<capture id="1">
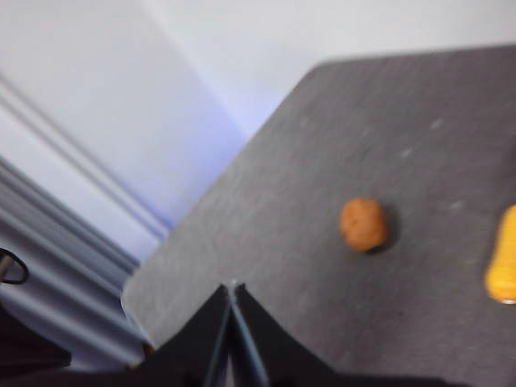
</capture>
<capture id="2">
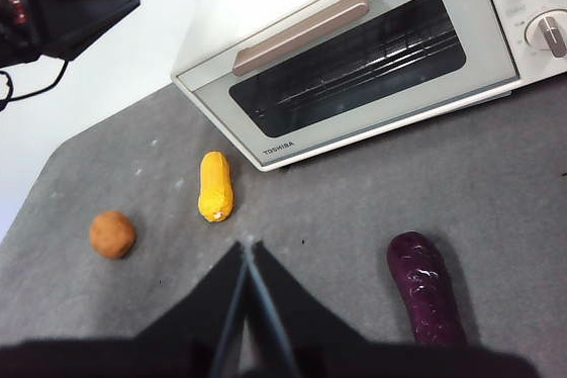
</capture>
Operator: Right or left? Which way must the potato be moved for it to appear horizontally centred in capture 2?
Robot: right
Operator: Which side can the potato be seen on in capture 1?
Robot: right
